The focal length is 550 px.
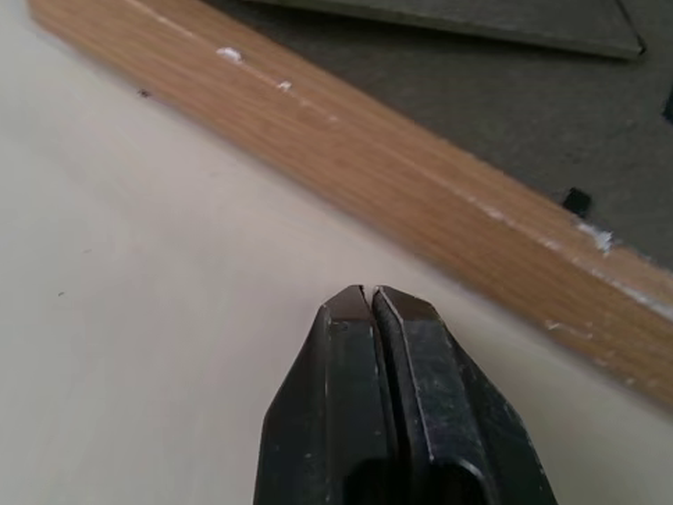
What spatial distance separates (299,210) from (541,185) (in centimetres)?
4.9

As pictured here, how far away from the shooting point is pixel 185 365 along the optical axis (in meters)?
0.099

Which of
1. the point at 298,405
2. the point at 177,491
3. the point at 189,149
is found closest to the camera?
the point at 298,405

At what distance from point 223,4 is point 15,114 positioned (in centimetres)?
5.3

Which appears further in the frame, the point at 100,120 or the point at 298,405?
the point at 100,120

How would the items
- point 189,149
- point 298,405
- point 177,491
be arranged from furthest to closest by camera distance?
point 189,149 → point 177,491 → point 298,405

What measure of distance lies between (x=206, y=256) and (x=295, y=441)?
0.193 ft

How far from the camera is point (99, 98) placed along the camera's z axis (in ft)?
0.416

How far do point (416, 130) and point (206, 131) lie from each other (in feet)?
0.166

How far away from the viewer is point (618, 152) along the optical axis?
11.1cm

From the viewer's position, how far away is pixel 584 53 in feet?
0.421

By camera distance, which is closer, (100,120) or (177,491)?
(177,491)

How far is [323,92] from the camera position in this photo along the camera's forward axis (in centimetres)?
10.2

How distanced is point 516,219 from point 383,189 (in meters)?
0.025

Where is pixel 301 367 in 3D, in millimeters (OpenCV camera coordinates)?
(-5, 15, 72)

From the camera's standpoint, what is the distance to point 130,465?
0.089 m

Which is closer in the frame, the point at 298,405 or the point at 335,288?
the point at 298,405

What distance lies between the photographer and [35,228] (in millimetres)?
108

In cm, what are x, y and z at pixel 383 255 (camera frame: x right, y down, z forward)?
(1.0, 0.1, 11.7)

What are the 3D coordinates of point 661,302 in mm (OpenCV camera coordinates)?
(54, 8, 91)

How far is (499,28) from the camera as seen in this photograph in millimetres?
115

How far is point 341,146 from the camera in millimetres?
103
